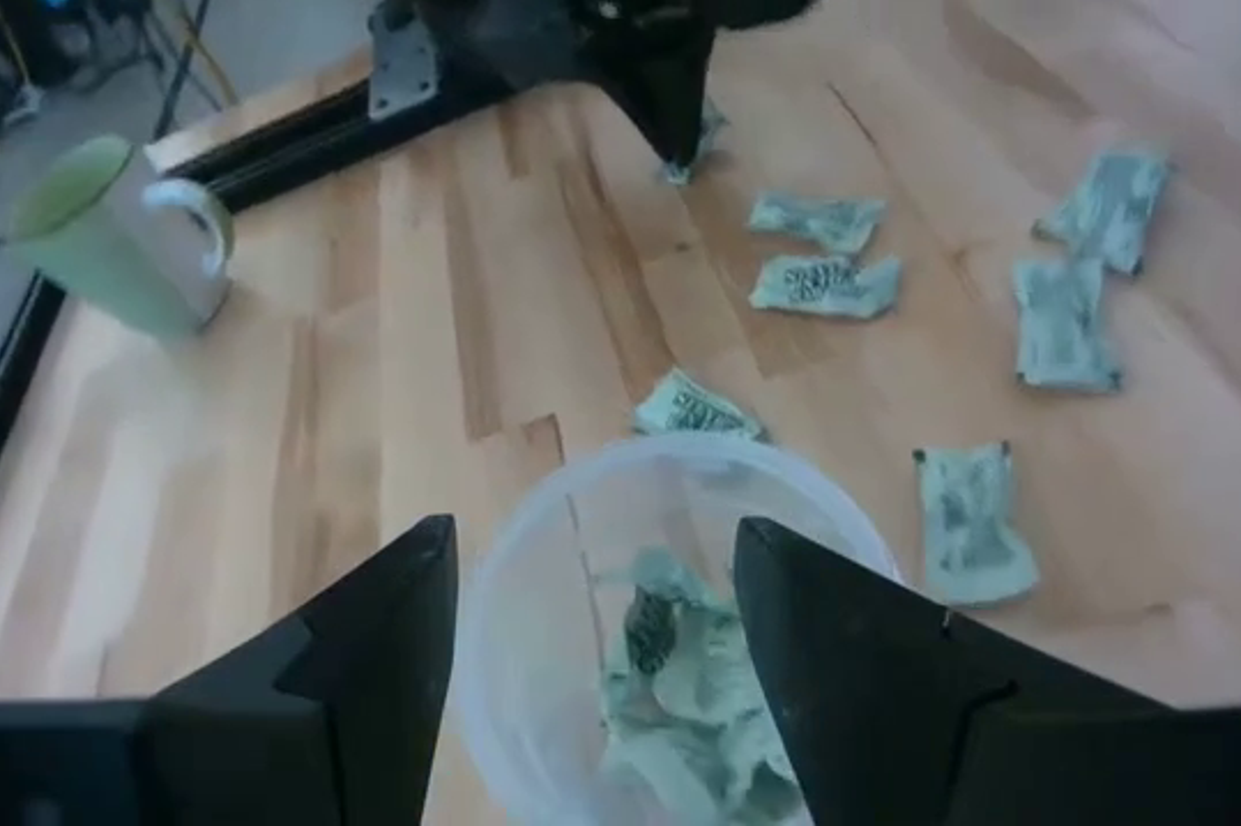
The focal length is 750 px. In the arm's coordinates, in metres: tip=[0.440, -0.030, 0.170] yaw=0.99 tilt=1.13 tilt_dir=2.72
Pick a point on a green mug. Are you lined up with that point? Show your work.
Green mug: at (111, 205)
Spot straight below the gripper: (707, 760)
Gap right in the image ≈ -0.261 m
Gap up in the image ≈ 0.294 m
Image right, in the arm's axes = (cos(yaw), sin(yaw)) = (cos(0.99), sin(0.99)) = (0.549, 0.836)
Image up, in the arm's axes = (-sin(yaw), cos(yaw)) = (-0.836, 0.549)
Move = gap right × image right + gap up × image up = -0.261 × (0.549, 0.836) + 0.294 × (-0.836, 0.549) = (-0.389, -0.057) m
Target = tip + move = (0.440, -0.030) + (-0.389, -0.057) = (0.051, -0.087) m
Length of the move = √((-0.389)² + (-0.057)²) = 0.393 m
Lined up (within 0.02 m)? 0.393 ≥ 0.02, so no
